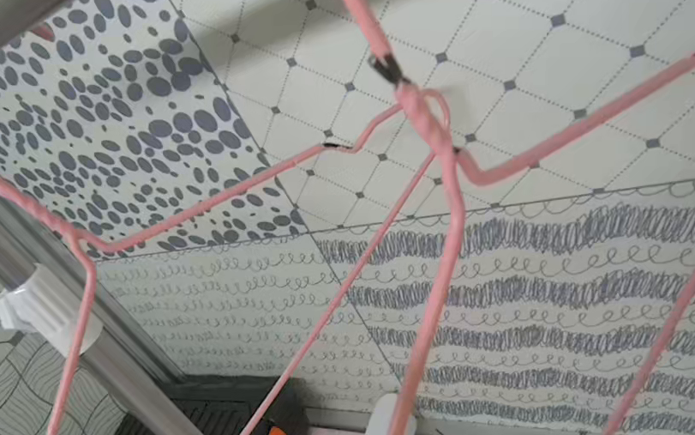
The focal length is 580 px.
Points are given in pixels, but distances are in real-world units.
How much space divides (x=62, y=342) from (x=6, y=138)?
383mm

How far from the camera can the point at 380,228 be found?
1.598 ft

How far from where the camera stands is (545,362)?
1.696ft

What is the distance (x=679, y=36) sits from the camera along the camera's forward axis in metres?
0.320

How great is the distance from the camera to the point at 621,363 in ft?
1.578

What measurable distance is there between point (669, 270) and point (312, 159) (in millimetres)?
269

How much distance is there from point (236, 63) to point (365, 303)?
0.794 feet

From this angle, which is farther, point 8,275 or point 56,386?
point 56,386

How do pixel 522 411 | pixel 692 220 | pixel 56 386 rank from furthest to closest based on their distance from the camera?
1. pixel 56 386
2. pixel 522 411
3. pixel 692 220

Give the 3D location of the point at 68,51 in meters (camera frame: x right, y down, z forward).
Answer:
(-0.239, -0.128, 0.499)

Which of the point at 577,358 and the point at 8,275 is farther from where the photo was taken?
the point at 577,358

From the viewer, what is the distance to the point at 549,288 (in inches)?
18.09

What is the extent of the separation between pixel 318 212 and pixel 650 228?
0.252 m

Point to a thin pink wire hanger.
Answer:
(422, 105)

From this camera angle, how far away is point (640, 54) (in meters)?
0.332

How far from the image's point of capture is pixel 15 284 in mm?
308

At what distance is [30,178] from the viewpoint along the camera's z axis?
0.645m

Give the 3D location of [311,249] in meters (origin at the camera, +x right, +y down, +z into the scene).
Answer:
(-0.035, 0.030, 0.540)
